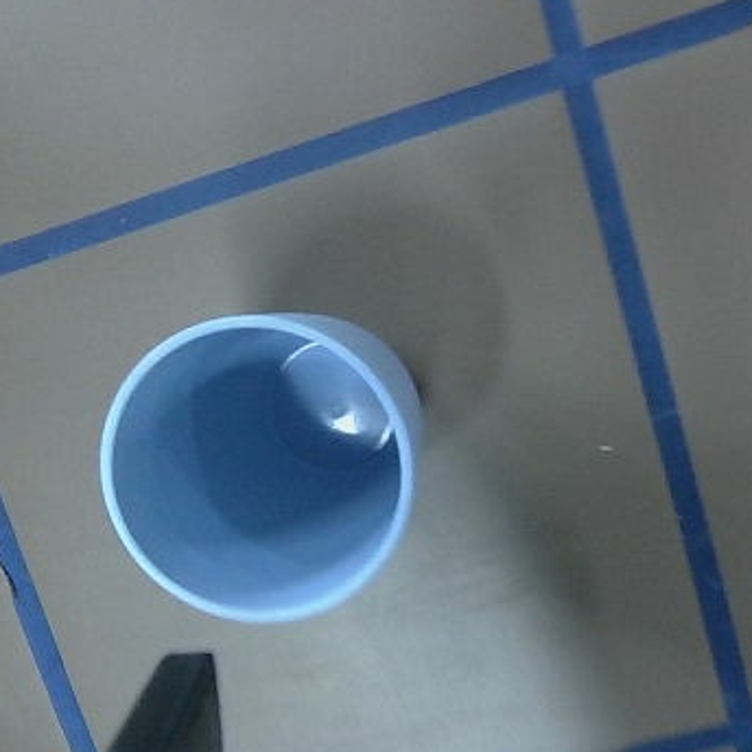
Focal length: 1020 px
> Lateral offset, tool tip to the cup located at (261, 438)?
Left: 8.0 cm
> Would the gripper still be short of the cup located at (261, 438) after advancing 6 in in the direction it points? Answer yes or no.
Yes
